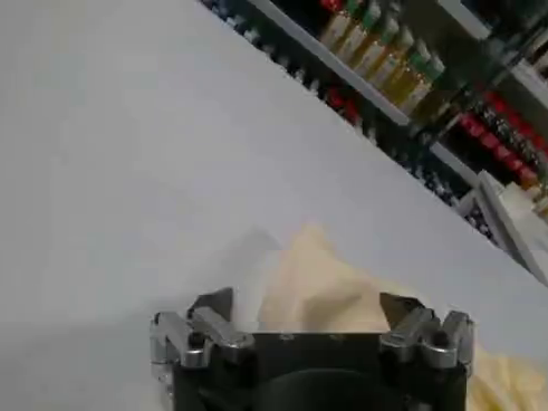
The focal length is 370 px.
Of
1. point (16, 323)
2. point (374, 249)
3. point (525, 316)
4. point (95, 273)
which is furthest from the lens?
point (525, 316)

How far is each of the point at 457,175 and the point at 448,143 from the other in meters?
0.22

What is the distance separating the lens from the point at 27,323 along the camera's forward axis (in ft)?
0.51

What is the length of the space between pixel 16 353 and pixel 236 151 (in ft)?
0.77

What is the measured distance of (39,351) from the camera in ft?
0.50

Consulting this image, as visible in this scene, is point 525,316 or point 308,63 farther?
point 308,63

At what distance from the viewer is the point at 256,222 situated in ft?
0.96

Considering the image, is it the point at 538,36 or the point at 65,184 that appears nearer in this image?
the point at 65,184

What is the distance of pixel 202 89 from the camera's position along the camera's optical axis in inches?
15.07

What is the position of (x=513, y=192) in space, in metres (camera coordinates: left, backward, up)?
(-0.745, -1.115, 0.040)

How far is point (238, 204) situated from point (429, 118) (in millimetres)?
1137

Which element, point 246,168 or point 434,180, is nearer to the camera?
point 246,168

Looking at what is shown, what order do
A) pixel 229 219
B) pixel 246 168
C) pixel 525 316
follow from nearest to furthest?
pixel 229 219
pixel 246 168
pixel 525 316

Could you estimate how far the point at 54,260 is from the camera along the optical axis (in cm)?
18.0

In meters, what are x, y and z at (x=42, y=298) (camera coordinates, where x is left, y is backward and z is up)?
(0.103, -0.165, -0.042)

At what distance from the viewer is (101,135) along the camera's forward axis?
0.833ft

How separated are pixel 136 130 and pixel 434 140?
1.19m

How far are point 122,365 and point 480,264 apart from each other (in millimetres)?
550

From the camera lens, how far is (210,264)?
23.7cm

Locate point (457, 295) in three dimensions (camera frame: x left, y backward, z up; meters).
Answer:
(-0.219, -0.431, -0.107)

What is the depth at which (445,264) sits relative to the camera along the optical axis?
47.2cm

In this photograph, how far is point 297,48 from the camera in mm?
1461

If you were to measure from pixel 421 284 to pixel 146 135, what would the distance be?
313mm
